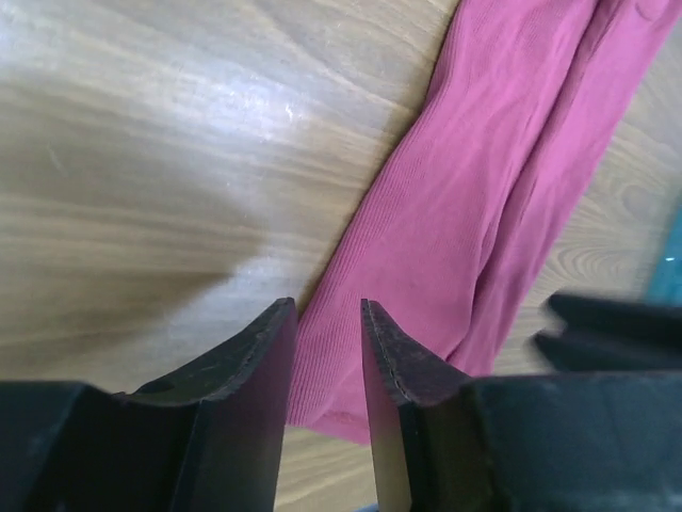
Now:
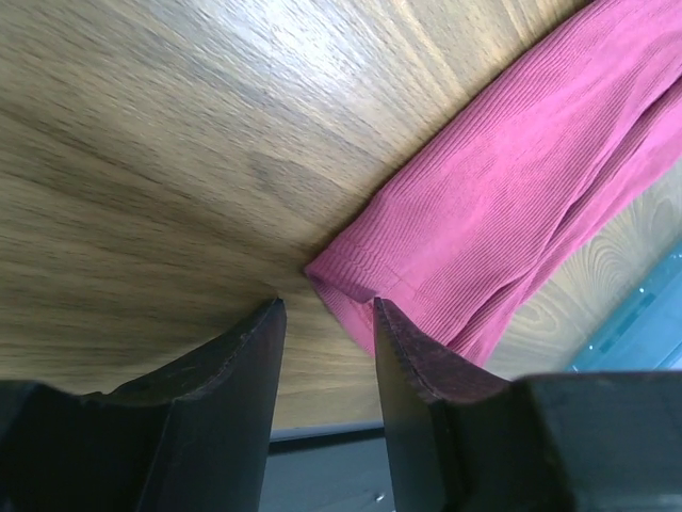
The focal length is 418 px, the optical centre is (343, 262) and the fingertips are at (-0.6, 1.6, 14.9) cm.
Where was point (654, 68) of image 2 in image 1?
[502, 138]
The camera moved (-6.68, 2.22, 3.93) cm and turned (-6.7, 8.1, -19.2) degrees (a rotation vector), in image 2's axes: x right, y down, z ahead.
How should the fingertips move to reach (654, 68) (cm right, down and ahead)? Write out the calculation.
Match in image 1: (502, 138)
Lens distortion: small
Corrected for the turn = (502, 138) rotated by (6.7, -8.1, 19.2) degrees = (481, 141)
Shift in x = 481 - 654 = -173 px
Pixels from centre = 481 - 343 = 138 px
Depth = (focal length * move right - pixels from centre * move ahead) / shift = (418 * (-6.68) - 138 * 3.93) / (-173) = (-2792.24 - 542.34) / (-173) = -3334.58 / (-173) = 19.3 cm
Right of the camera ≈ 14.6 cm
Down from the camera ≈ -9.0 cm
Offset = (right, down, depth) - fingertips = (14.6, -9.0, 19.3) - (-0.6, 1.6, 14.9) = (15.2, -10.6, 4.4) cm
Would the fingertips close on that exact spot? no
